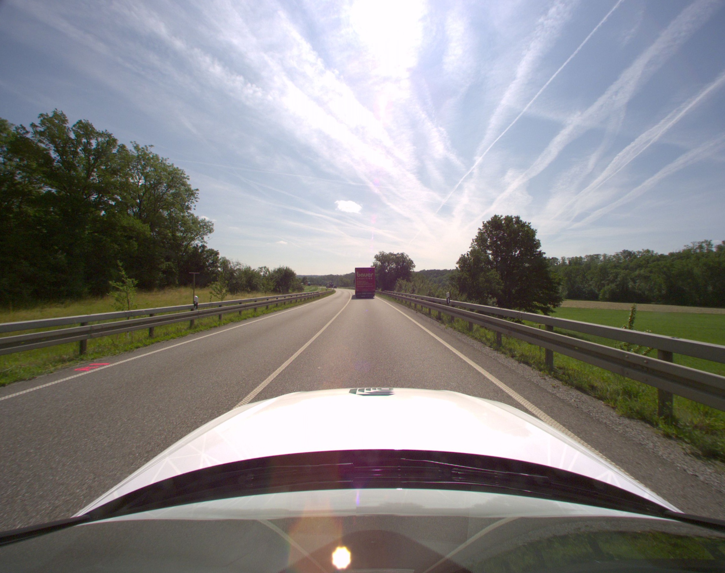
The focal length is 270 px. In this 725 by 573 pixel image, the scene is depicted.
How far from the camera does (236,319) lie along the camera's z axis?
1271cm

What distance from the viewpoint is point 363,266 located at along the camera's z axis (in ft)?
112

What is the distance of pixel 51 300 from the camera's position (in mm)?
27571

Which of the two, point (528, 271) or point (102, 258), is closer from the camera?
point (102, 258)

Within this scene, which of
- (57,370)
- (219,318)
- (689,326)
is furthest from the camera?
(689,326)

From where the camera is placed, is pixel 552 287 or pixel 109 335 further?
pixel 552 287

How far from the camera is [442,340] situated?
23.5 ft

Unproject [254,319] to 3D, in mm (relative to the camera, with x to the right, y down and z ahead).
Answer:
(-5428, 1627, 13071)

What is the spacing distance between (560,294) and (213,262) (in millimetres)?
66347

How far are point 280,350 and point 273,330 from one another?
3.33 metres

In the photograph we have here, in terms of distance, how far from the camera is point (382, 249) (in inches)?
2369

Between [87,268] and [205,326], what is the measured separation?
117ft

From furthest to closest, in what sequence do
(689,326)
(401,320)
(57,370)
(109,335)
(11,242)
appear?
(689,326) > (11,242) > (401,320) > (109,335) > (57,370)

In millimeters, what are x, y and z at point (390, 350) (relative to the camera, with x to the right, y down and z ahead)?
(520, 1502, 6239)

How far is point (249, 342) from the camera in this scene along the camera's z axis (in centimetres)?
741

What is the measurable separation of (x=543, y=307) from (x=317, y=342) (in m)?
55.1

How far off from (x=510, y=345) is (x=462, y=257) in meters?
37.1

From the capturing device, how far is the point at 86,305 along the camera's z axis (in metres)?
27.0

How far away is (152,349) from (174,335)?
210 cm

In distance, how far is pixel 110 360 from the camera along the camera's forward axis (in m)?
5.76

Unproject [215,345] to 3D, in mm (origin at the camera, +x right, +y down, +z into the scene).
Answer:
(-4072, 1591, 7248)

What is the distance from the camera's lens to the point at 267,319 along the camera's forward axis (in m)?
12.6

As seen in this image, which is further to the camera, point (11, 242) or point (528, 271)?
point (528, 271)
